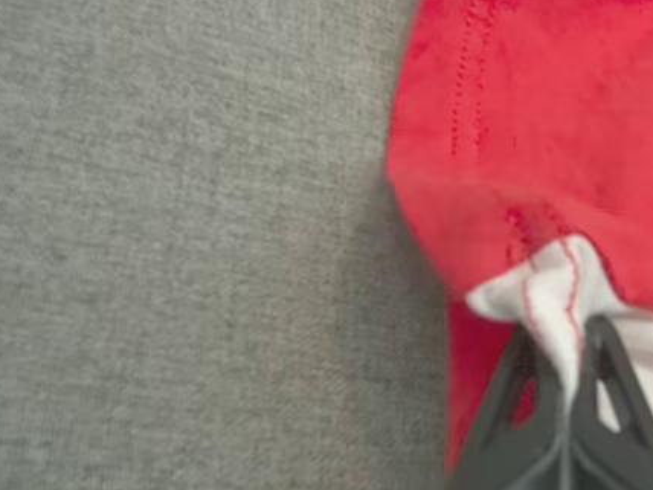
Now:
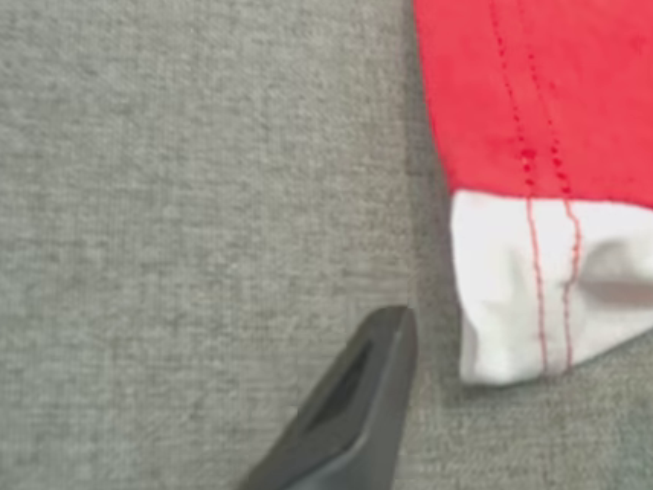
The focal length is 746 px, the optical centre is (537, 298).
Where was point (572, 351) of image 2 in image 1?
moved
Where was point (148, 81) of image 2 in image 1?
[117, 269]
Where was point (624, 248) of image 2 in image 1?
moved
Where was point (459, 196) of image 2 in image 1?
moved
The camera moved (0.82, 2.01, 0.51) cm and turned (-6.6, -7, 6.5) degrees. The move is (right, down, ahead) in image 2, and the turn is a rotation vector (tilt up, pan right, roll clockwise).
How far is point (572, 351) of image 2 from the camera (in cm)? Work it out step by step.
Same point in image 1: it moved, so can't triangulate
Estimated depth ~ 10.3 cm
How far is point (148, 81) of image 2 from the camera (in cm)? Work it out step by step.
Same point in image 1: (117, 269)
Lens distortion: small
Corrected for the turn = (117, 269) rotated by (6.6, 7, -6.5) degrees = (222, 227)
Shift in y = 227 - 81 = 146 px
Pixels from centre = 227 - 298 = -71 px
Depth = (focal length * move down - pixels from centre * move ahead) / shift = (746 * 2.01 - (-71) * 0.51) / 146 = (1499.46 - (-36.21)) / 146 = 1535.67 / 146 = 10.5 cm
